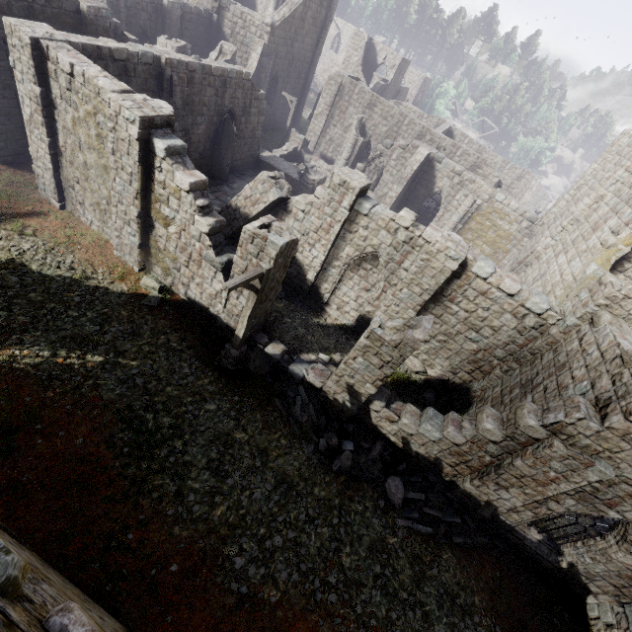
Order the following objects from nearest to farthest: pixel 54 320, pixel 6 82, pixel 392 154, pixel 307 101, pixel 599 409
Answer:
pixel 599 409, pixel 54 320, pixel 6 82, pixel 392 154, pixel 307 101

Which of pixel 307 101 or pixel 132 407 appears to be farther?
pixel 307 101

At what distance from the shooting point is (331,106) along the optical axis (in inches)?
1090

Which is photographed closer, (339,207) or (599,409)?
(599,409)

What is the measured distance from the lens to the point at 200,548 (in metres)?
7.54

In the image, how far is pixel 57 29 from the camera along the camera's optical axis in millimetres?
13211

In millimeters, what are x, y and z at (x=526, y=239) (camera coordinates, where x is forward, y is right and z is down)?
(22469, 14991, -5442)

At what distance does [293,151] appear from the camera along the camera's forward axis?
1062 inches

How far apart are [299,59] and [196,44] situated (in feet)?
32.8

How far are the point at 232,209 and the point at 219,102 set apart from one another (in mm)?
6946

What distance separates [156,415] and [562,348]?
43.6 feet

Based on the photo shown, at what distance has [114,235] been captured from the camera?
40.5 ft

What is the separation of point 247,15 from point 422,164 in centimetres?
1820

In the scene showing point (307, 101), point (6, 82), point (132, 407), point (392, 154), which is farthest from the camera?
point (307, 101)

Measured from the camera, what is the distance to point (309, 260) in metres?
14.7

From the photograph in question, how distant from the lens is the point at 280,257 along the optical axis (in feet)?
30.9

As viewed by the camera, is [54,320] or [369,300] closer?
[54,320]

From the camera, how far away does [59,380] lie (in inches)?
350

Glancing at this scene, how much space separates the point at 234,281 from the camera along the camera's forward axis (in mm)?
7547

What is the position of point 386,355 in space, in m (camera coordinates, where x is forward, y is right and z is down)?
(8.86, 1.98, 1.09)

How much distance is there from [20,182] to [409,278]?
56.3 feet

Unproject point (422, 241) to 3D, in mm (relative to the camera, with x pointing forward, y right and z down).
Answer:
(12164, 4086, -2870)

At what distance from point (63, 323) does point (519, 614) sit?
54.3 feet
